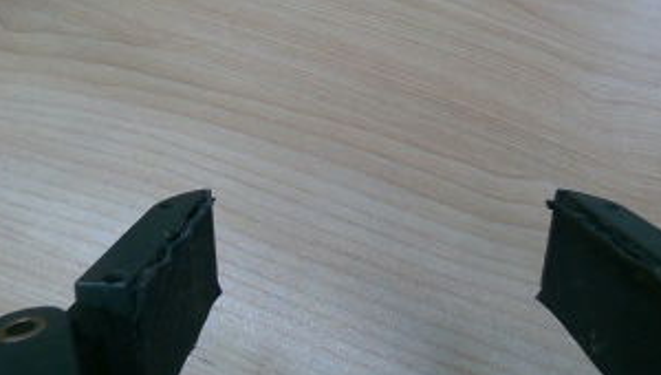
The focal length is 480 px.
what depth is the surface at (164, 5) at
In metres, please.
0.213 metres.
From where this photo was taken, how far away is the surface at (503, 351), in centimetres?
13.3 centimetres.
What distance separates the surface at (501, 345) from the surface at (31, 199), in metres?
0.155 metres.
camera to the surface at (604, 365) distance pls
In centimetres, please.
7.8 centimetres.
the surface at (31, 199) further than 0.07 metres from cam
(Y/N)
Y.
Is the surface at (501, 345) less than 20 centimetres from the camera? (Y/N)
Y.
